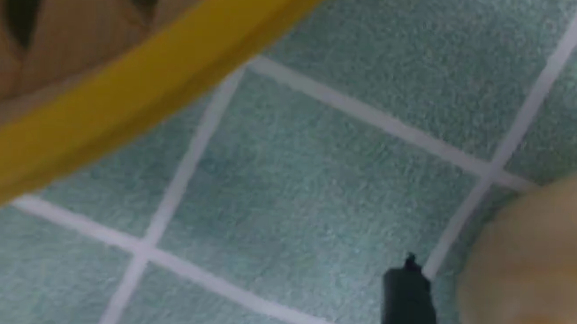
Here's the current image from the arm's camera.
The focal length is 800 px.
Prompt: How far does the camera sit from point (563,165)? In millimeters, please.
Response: Estimated at 142 millimeters.

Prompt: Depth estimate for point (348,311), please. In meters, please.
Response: Estimated at 0.147 meters.

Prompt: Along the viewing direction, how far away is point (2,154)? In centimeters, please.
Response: 7.2 centimeters or so.

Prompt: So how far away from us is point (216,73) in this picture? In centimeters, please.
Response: I'd say 7.2 centimeters.

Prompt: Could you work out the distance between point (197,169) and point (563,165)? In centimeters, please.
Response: 6.4 centimeters or so.

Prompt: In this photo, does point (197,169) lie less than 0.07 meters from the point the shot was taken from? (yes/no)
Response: No.

